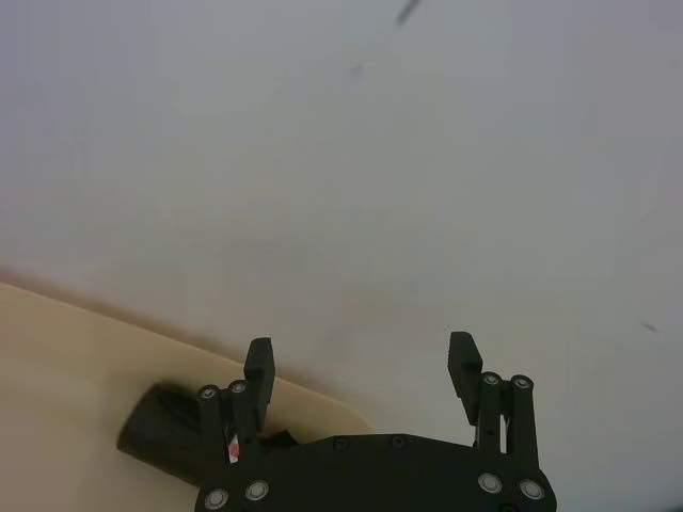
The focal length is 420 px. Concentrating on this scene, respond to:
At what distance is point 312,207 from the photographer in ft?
0.68

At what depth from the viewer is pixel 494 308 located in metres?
0.23

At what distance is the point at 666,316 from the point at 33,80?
0.34m

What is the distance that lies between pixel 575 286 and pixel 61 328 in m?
0.31

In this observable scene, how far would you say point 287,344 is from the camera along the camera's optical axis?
0.881 ft

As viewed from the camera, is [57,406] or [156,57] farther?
[57,406]

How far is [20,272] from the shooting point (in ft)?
0.86

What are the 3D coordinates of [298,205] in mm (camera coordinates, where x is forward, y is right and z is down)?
(208, -22, -25)

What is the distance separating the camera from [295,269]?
233mm

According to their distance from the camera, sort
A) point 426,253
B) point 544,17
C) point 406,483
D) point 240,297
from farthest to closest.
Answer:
point 240,297 → point 426,253 → point 544,17 → point 406,483

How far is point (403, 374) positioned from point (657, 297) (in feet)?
0.50

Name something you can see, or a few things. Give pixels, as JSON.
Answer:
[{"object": "twin roll", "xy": [161, 432]}]

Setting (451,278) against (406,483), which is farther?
(451,278)

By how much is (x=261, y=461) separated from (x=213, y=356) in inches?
6.92

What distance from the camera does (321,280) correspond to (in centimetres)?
23.5

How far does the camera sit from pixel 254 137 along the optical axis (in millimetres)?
189

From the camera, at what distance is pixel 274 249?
226mm

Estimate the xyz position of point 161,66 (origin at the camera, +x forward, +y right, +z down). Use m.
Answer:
(0.173, -0.076, -0.079)
